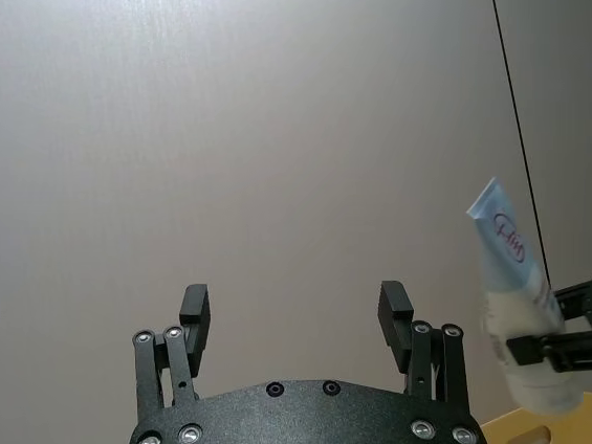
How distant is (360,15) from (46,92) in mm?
361

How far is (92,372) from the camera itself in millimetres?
368

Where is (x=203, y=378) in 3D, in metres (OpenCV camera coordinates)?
(-0.091, 0.155, 0.403)

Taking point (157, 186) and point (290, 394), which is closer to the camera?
point (290, 394)

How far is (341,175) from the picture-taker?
47.4cm

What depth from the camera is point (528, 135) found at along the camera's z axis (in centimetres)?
57.6

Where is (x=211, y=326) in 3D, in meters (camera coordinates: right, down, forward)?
(-0.085, 0.104, 0.410)

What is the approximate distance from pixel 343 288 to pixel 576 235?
375mm

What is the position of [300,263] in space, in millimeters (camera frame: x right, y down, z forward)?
(4, 45, 449)

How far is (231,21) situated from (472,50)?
323 millimetres

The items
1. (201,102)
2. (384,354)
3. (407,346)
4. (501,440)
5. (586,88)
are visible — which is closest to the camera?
(407,346)

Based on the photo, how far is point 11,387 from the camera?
34.5 centimetres

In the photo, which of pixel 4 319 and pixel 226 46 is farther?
pixel 226 46

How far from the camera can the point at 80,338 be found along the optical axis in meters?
0.368

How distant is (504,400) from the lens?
1.753 feet

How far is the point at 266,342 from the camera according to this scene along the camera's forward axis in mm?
428

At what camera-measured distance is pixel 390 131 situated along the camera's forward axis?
501mm

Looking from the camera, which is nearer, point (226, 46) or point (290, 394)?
point (290, 394)

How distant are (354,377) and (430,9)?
465 millimetres

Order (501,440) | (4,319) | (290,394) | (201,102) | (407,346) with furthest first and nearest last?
(501,440) > (201,102) > (4,319) > (407,346) > (290,394)

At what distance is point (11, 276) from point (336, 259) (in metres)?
0.318

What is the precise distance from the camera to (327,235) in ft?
1.519

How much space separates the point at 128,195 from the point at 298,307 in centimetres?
20.9
